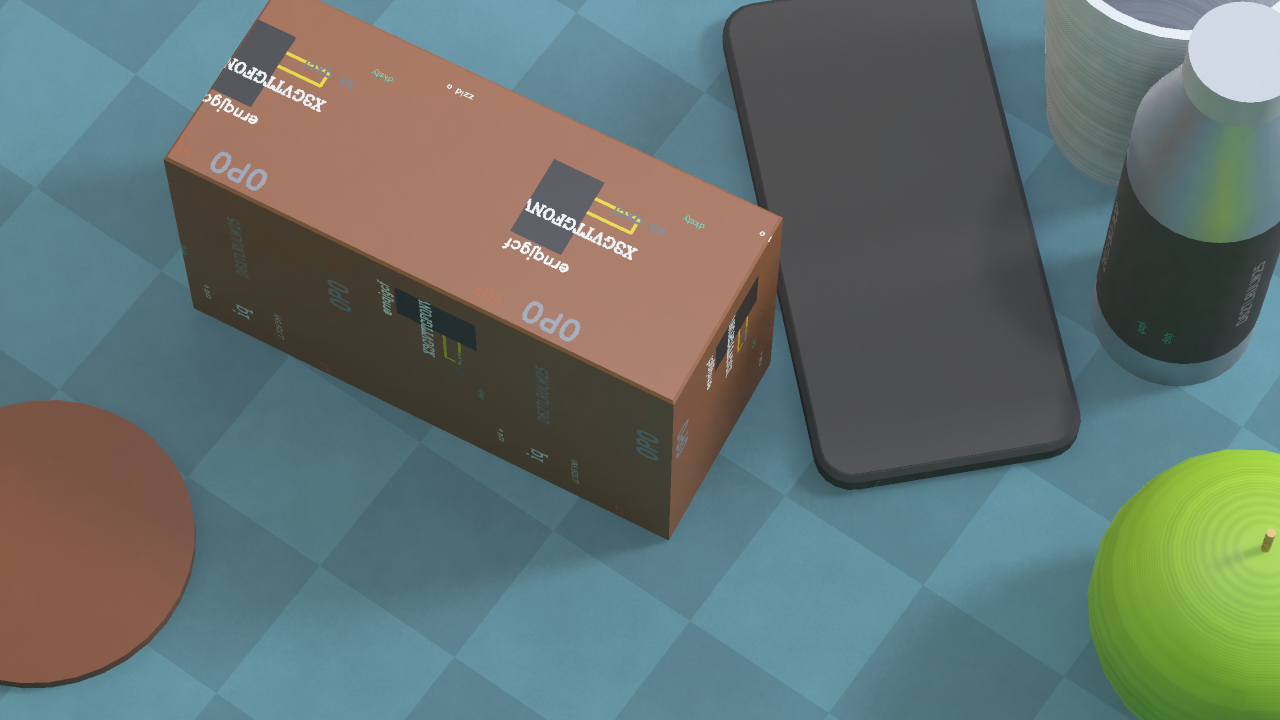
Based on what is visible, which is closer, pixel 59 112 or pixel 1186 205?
pixel 1186 205

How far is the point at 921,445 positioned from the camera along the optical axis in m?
1.15

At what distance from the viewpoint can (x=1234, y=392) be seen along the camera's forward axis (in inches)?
45.99

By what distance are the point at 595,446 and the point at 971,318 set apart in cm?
12.6

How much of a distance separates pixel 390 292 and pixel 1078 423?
20.5 cm

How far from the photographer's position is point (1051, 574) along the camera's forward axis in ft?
3.75

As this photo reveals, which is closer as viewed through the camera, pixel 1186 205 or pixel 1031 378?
pixel 1186 205

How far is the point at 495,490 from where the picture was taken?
1.15m

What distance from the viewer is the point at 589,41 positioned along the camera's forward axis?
3.994ft

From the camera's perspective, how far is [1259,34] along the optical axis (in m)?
1.05

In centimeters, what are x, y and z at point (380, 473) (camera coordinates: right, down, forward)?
(-7.4, 3.2, 115.5)

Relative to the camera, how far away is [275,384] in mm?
1167

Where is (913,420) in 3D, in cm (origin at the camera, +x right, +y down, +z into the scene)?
(7.8, 1.7, 115.4)

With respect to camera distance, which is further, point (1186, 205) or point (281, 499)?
point (281, 499)

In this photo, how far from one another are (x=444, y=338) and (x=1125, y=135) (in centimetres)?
20.9

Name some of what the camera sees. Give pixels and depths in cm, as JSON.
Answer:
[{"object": "box", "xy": [476, 259], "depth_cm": 108.2}, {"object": "phone", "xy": [899, 239], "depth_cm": 118.0}]

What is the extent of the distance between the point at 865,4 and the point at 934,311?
0.342ft

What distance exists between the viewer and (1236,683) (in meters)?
1.06
